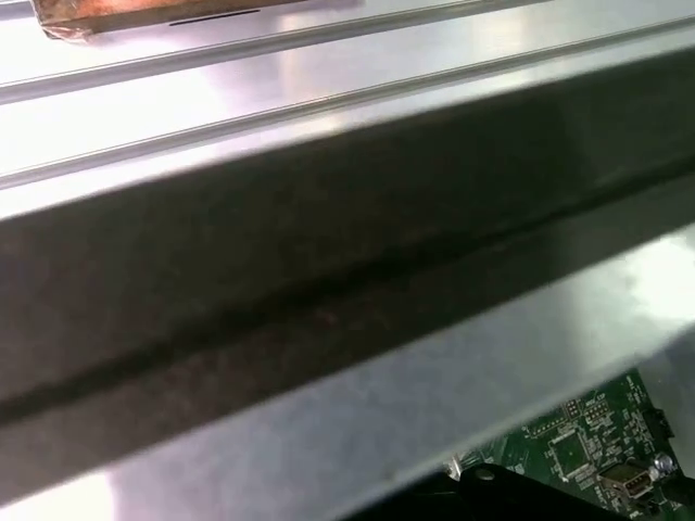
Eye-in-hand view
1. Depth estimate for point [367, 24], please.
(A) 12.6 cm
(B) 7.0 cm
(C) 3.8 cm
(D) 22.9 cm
(D) 22.9 cm
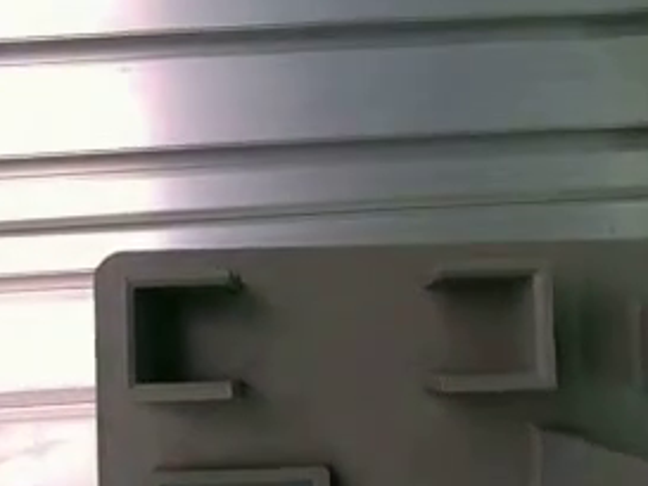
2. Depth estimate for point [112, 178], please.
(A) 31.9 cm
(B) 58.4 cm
(A) 31.9 cm
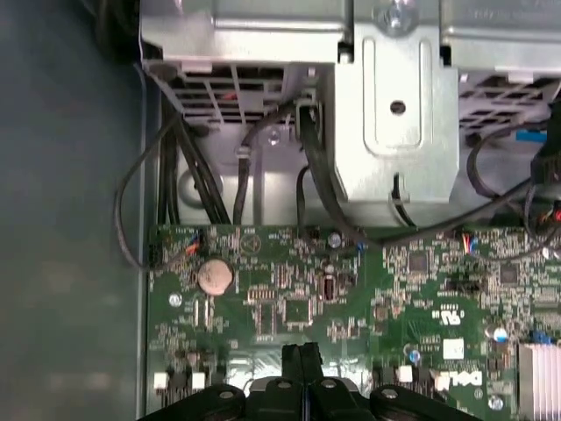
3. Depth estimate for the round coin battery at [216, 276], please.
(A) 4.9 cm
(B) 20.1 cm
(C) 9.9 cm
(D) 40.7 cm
(B) 20.1 cm
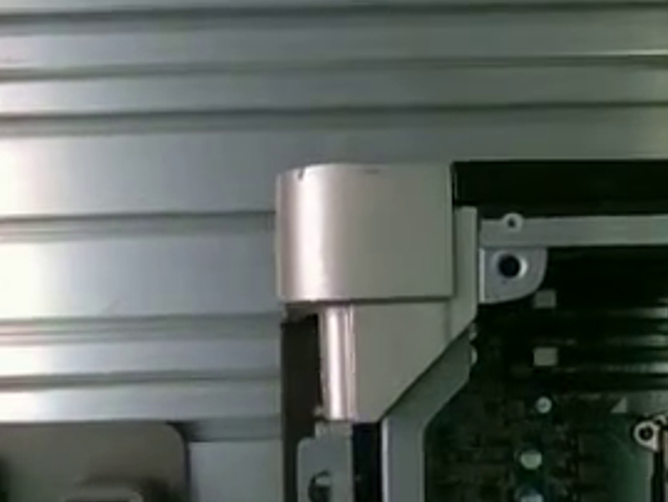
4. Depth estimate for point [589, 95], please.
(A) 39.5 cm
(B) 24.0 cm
(A) 39.5 cm
